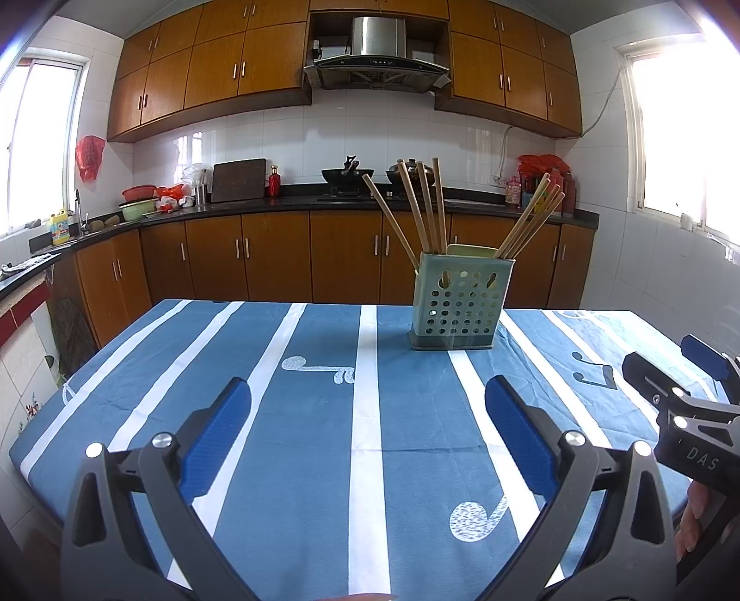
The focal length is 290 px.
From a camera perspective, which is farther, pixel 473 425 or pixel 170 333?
pixel 170 333

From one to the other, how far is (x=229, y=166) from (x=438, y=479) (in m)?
2.112

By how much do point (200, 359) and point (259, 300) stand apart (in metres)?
1.257

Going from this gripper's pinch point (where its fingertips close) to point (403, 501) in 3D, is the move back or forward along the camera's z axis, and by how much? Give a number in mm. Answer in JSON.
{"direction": "forward", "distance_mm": 53}

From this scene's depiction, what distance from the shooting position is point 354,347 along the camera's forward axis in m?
0.402

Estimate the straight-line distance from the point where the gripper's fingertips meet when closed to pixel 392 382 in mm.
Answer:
211

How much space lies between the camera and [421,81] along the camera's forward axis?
4.587 feet

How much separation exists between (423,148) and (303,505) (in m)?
2.069

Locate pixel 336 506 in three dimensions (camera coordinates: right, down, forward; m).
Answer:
(-0.025, 0.159, 0.178)

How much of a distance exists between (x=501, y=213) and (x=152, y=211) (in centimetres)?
234.8

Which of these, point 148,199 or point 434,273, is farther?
point 148,199

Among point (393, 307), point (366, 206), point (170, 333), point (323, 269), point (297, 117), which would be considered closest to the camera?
point (170, 333)

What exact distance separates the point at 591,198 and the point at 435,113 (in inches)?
50.76

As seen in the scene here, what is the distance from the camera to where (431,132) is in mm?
1729

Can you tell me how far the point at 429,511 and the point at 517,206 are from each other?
2.165m

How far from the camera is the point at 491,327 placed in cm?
39.0

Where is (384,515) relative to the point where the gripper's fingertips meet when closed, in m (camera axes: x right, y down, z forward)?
(0.012, 0.128, 0.042)

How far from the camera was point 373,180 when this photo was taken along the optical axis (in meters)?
1.846

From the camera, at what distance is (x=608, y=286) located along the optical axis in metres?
1.397

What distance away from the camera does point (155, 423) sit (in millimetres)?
224

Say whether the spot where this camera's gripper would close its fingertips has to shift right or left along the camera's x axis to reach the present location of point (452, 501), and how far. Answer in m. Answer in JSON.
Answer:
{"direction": "right", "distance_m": 0.068}

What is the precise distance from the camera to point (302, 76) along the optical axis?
124.0 cm

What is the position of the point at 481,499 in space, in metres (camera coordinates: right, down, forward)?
(0.092, 0.163, 0.179)

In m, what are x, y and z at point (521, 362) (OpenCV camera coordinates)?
(0.222, 0.088, 0.365)

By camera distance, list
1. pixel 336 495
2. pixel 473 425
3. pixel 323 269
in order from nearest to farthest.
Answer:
1. pixel 336 495
2. pixel 473 425
3. pixel 323 269

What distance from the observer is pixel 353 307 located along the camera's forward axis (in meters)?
0.521

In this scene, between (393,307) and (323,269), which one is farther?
(323,269)
